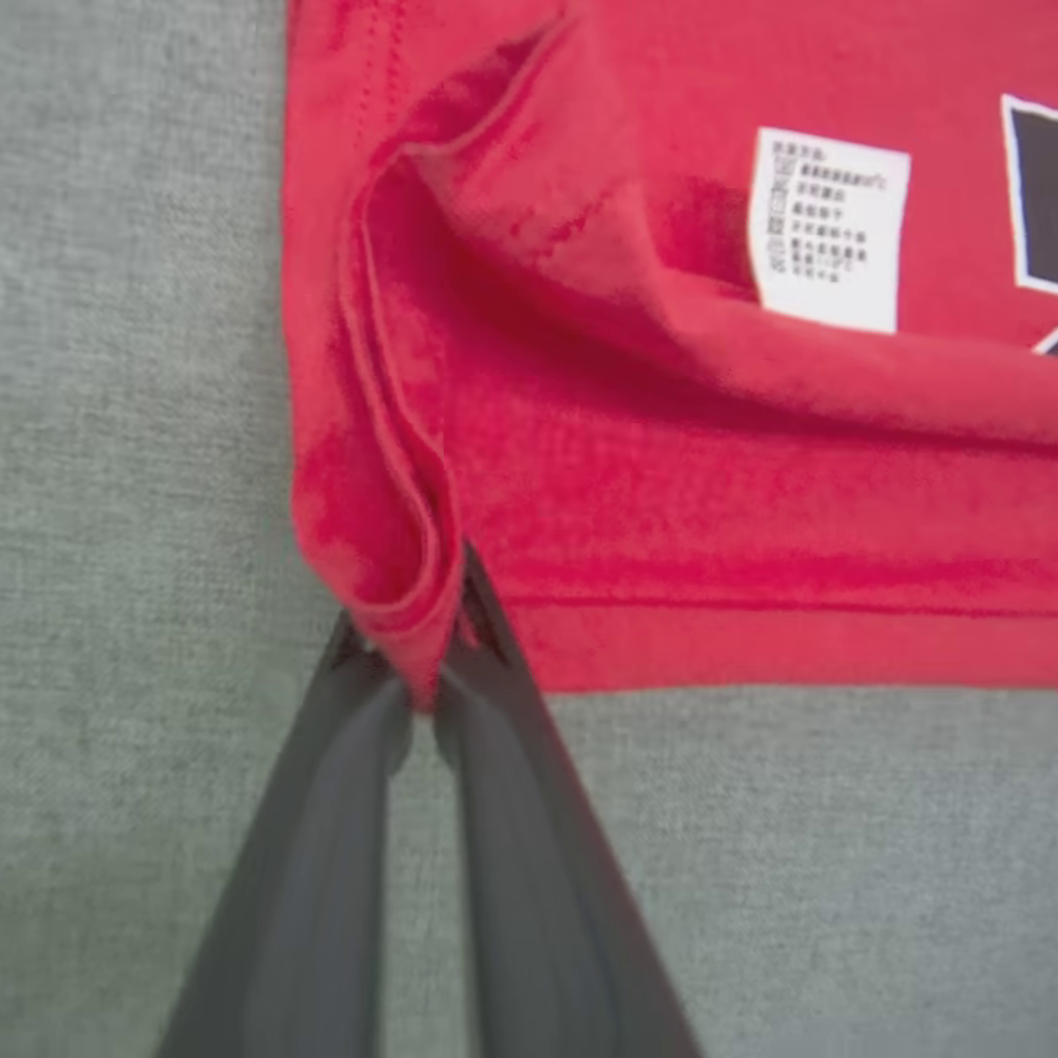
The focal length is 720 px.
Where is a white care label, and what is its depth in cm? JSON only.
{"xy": [829, 227], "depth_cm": 11.3}
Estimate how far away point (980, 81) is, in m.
0.14
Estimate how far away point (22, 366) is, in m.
0.10
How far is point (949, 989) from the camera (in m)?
0.13
